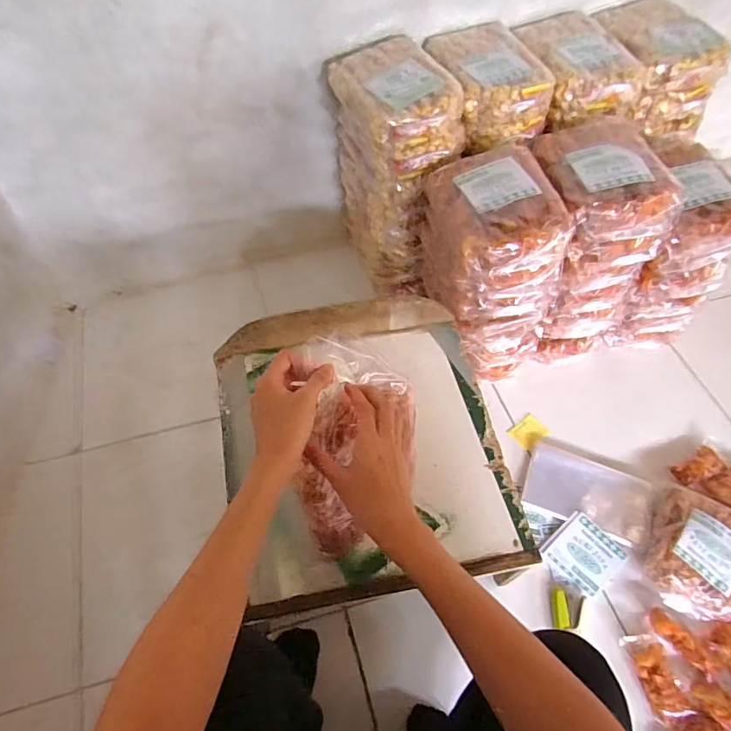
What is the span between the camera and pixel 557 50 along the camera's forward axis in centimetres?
90.0

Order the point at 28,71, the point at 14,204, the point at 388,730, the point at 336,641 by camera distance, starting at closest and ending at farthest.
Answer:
the point at 388,730 → the point at 336,641 → the point at 28,71 → the point at 14,204

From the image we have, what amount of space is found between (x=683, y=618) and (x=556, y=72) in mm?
884

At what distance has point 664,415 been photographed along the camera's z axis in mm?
1035

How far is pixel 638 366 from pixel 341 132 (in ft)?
2.50

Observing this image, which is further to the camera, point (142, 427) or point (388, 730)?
point (142, 427)

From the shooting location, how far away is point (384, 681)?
2.200 ft

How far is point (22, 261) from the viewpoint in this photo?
938 millimetres

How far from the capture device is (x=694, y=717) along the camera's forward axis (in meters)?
0.65

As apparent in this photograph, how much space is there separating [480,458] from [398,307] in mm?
260

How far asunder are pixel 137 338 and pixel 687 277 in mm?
1050

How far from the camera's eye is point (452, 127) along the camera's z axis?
81.8cm

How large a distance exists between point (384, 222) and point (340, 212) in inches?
7.12

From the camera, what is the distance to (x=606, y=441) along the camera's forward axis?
1.17 m

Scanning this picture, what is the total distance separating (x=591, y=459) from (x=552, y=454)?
70 mm

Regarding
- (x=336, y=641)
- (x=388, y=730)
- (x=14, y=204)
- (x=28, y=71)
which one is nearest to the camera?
(x=388, y=730)

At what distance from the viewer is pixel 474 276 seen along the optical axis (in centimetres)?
72.7

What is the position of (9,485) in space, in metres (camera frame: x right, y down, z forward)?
(-0.592, 0.201, 0.778)

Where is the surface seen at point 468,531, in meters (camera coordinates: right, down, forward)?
(0.136, 0.223, 0.638)

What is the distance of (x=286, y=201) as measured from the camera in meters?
1.06

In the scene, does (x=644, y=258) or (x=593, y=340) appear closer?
(x=644, y=258)

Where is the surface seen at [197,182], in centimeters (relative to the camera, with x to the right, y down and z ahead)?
(-33.0, -35.2, 98.4)

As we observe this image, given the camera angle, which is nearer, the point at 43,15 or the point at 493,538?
the point at 493,538
